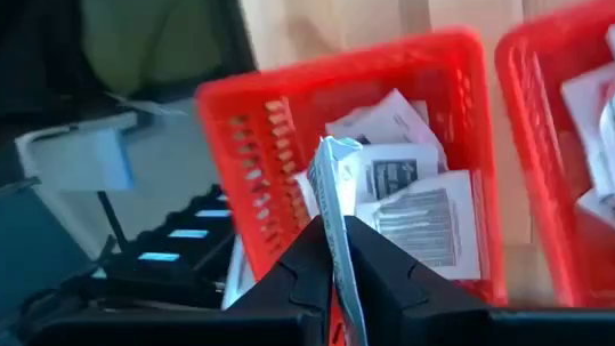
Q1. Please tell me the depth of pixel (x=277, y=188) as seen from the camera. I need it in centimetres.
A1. 20.2

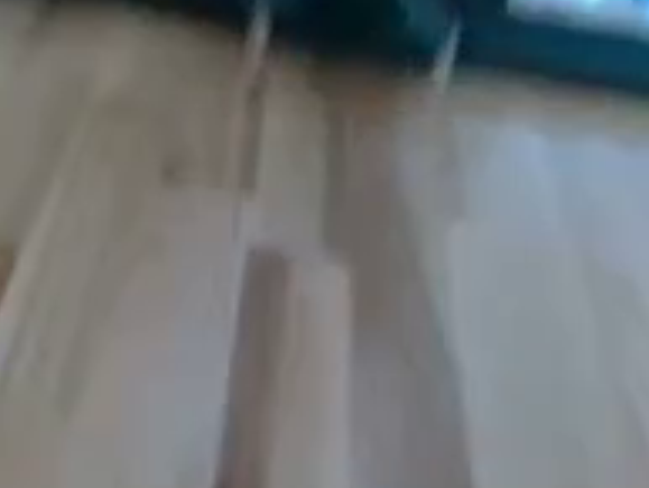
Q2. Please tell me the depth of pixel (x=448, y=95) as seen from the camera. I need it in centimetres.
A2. 62.7

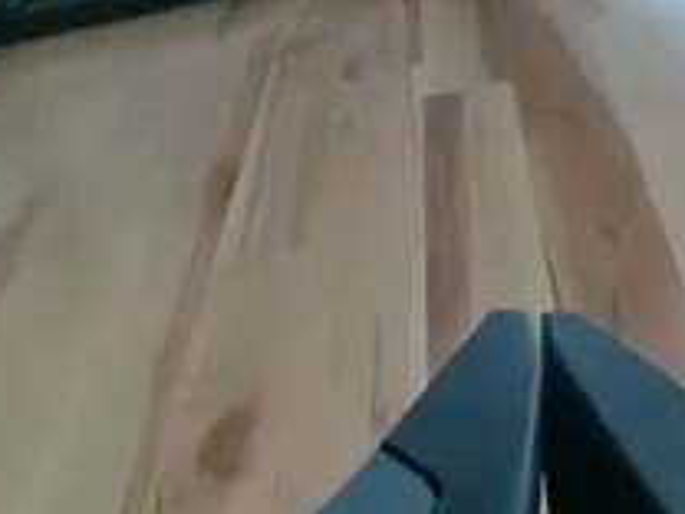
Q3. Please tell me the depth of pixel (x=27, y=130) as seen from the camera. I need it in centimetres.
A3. 61.2

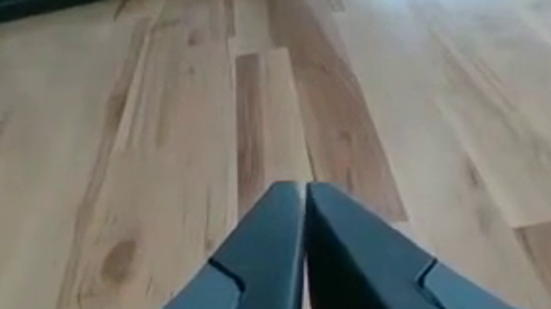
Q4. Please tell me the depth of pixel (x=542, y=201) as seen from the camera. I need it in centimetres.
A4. 31.6

